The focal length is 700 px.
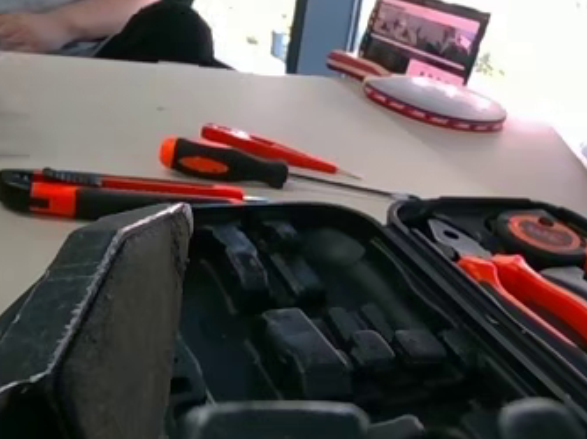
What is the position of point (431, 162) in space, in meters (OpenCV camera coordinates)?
(0.112, -0.047, 0.554)

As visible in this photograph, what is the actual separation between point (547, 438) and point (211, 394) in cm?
21.0

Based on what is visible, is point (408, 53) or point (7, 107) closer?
point (7, 107)

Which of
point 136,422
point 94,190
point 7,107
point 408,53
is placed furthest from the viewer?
point 408,53

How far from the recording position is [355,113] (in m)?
0.673

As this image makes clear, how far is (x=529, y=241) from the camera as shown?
15.22 inches

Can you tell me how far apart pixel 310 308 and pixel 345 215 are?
84 millimetres

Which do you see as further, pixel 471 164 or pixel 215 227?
pixel 471 164

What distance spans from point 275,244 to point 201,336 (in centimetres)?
7.5

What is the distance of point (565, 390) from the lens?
25.4 cm

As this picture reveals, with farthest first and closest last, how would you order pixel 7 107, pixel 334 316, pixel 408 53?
pixel 408 53, pixel 7 107, pixel 334 316

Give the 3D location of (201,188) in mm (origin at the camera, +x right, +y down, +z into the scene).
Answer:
(-51, -18, 400)

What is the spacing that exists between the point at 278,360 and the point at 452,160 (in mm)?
350

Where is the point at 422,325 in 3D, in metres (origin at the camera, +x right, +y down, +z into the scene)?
(0.056, 0.046, 0.297)

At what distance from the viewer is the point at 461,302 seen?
0.304 m

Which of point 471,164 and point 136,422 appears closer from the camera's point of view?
point 136,422

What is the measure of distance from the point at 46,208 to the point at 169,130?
0.525 ft

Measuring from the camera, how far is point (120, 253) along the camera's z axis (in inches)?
2.97

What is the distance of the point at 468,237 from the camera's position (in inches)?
15.24

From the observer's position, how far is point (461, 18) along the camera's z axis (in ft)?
3.551

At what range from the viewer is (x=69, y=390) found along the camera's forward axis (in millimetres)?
62

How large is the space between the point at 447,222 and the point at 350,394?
0.177 m

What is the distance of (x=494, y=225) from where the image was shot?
1.327 ft
